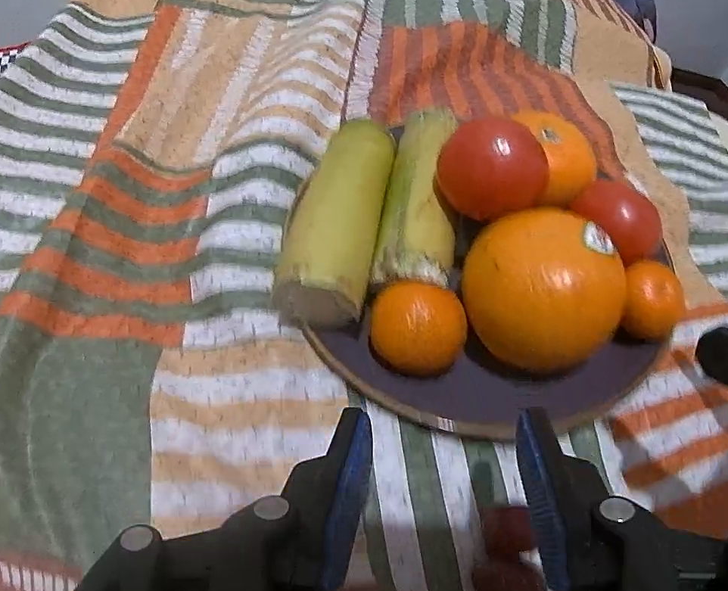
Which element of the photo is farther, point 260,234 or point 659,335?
point 260,234

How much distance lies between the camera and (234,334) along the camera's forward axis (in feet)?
0.63

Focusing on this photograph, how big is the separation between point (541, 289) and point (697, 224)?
0.19 meters

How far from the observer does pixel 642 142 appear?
288 mm

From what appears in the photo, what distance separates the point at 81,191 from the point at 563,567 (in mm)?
253

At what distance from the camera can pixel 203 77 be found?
289 mm

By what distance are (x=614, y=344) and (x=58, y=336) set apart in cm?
25.4

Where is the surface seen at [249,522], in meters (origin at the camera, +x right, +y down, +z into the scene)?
(-0.023, 0.042, 0.078)

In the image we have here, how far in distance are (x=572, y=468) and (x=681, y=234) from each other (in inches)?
9.35

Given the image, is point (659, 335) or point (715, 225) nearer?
point (659, 335)

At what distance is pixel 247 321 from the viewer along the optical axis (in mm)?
192

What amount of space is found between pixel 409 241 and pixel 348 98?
151 millimetres

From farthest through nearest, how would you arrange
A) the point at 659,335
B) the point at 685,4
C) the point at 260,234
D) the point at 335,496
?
the point at 685,4, the point at 260,234, the point at 659,335, the point at 335,496

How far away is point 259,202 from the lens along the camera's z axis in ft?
0.72

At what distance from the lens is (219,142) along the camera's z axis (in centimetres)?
26.0

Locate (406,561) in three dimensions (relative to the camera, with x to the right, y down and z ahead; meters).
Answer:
(0.012, 0.092, 0.143)

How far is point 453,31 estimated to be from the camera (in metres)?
0.32

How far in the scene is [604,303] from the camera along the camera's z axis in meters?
0.15

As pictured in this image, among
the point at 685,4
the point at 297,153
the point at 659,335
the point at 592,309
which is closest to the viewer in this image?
the point at 592,309

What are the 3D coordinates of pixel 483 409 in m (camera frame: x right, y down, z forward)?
(0.045, 0.043, 0.168)

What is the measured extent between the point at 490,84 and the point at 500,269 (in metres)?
0.22

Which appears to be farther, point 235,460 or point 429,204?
point 429,204

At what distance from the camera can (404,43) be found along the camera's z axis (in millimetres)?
325
